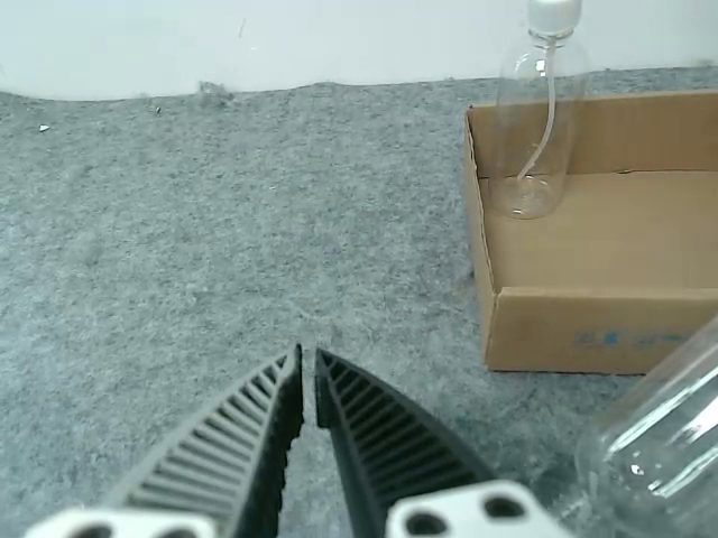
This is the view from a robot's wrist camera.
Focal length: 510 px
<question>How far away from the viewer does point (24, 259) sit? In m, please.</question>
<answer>around 0.400 metres</answer>
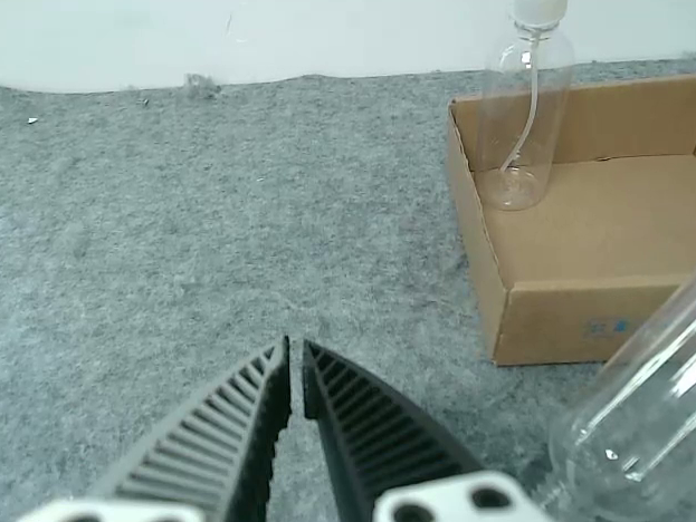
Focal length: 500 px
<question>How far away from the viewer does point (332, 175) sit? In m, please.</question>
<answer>around 0.428 metres</answer>
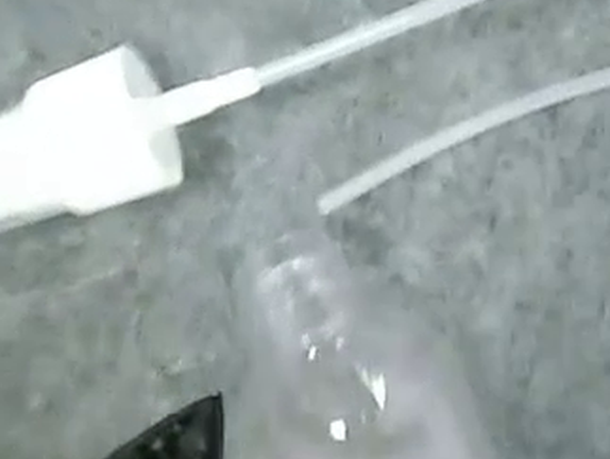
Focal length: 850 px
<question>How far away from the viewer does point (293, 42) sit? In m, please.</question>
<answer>around 0.156 metres</answer>
